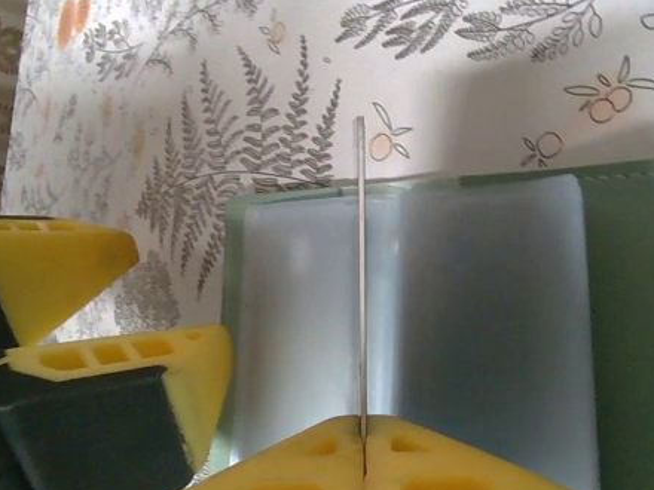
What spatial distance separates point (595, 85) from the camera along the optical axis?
0.114 m

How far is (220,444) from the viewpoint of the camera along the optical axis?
7.87 inches

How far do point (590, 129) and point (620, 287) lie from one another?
3.2 cm

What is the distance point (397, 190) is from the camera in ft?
0.493

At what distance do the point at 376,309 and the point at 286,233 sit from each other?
47 millimetres

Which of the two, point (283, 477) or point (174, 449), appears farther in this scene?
point (174, 449)

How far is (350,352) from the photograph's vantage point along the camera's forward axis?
0.159m

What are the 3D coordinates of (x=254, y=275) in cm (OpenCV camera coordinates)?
(-2.4, 1.0, 19.6)

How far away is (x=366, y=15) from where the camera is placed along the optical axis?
0.558 feet

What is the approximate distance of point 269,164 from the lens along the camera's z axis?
205mm

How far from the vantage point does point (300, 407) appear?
17.2cm

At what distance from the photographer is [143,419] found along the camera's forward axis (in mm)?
149

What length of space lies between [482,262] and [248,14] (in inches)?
5.91

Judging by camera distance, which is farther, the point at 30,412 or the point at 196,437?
the point at 196,437

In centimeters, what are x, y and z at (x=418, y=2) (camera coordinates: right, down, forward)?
(2.5, -6.6, 15.4)

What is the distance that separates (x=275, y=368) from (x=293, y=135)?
0.250ft

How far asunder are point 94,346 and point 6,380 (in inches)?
0.93

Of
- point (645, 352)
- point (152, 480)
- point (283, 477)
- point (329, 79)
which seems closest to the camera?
point (283, 477)

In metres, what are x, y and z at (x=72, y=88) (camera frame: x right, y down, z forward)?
(-0.176, -0.109, 0.405)

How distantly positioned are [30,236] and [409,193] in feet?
0.543

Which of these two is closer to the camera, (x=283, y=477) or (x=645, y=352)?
(x=283, y=477)

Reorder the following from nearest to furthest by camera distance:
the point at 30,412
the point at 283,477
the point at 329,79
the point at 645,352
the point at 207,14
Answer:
the point at 283,477 < the point at 645,352 < the point at 30,412 < the point at 329,79 < the point at 207,14

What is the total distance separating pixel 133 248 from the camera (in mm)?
260
